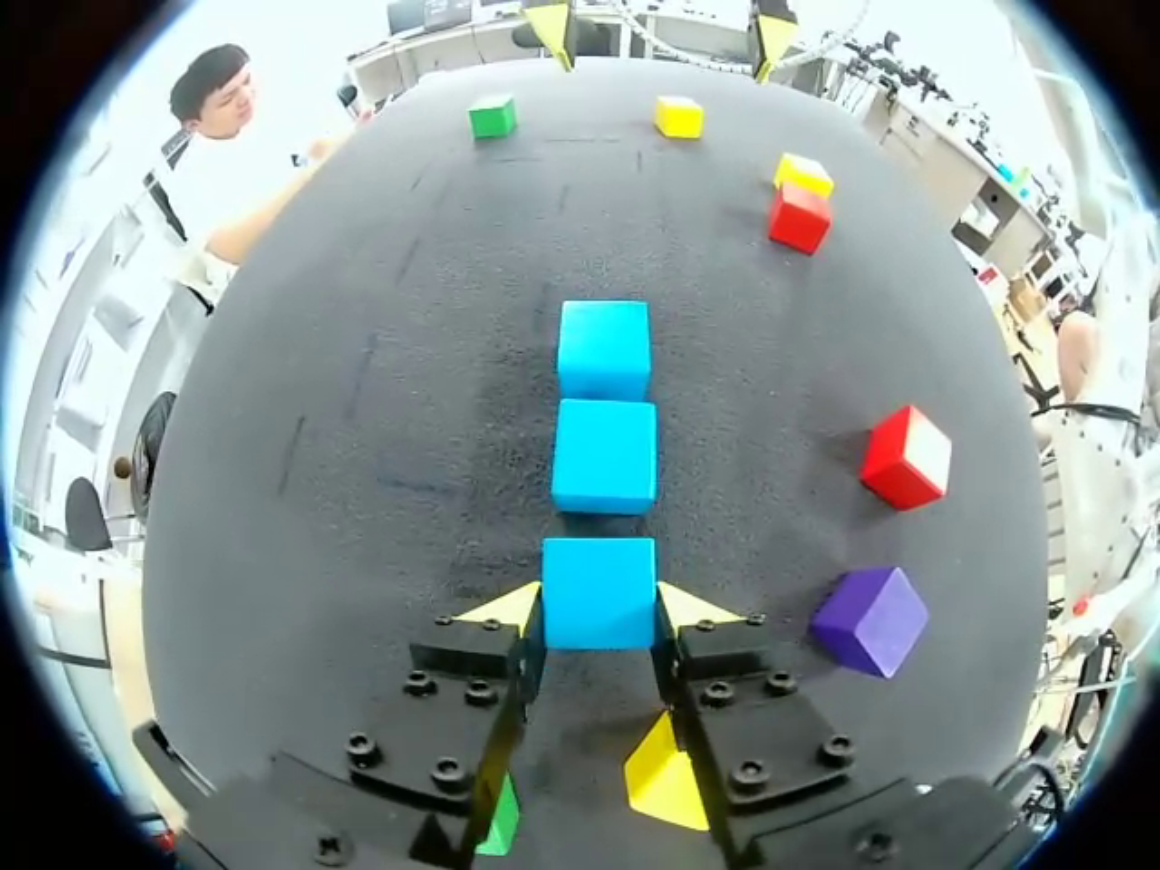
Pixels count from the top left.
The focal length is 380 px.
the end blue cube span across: 0.030 m
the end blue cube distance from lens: 0.096 m
